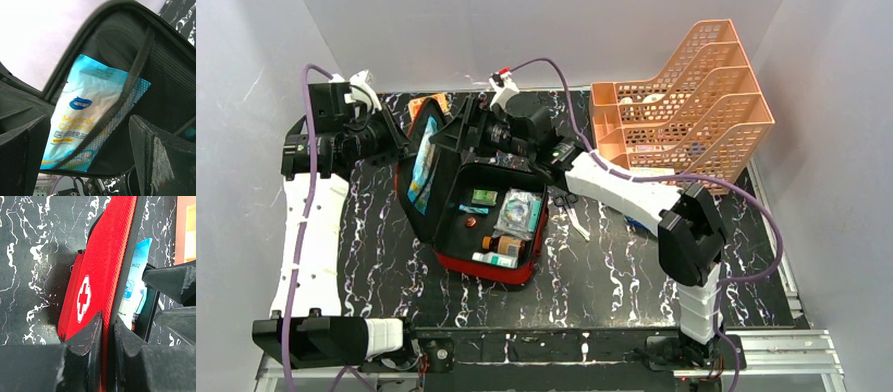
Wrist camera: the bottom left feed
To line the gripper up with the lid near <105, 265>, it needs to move 0.003 metres left.
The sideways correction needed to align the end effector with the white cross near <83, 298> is 0.028 metres left.
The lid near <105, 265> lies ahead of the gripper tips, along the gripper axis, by 0.026 metres.
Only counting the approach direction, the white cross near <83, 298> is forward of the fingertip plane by 0.033 metres.
